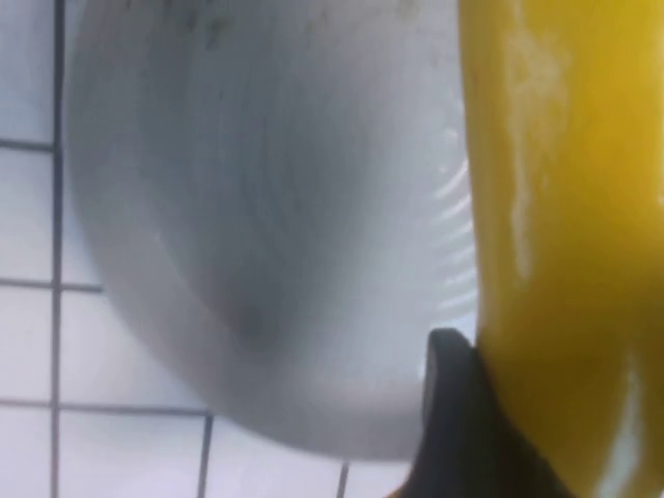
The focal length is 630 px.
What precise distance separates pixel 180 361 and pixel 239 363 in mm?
19

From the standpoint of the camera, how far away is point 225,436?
211mm

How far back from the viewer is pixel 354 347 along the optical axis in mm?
203

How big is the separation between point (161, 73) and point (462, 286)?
10.9cm

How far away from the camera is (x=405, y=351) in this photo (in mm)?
205

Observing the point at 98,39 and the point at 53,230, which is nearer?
the point at 98,39

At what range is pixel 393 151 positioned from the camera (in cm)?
18.5

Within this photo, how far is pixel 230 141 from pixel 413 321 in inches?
3.14

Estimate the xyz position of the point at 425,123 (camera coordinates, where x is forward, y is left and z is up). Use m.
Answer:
(0.183, -0.028, 0.040)

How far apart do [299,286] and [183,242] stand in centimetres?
3.7

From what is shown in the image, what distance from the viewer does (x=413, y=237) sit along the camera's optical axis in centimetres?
19.3

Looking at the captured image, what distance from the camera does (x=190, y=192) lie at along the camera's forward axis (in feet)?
0.598

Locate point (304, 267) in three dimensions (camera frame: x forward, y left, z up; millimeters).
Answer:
(193, 8, -1)

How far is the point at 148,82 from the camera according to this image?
0.172 meters

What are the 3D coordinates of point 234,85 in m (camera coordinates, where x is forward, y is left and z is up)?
(0.175, 0.026, 0.049)

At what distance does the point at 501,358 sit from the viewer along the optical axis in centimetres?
9.7

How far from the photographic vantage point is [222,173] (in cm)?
18.2

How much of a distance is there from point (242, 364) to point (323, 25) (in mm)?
104

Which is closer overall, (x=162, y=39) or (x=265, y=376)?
(x=162, y=39)

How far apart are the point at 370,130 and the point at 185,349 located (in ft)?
0.283

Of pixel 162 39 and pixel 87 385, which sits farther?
pixel 87 385
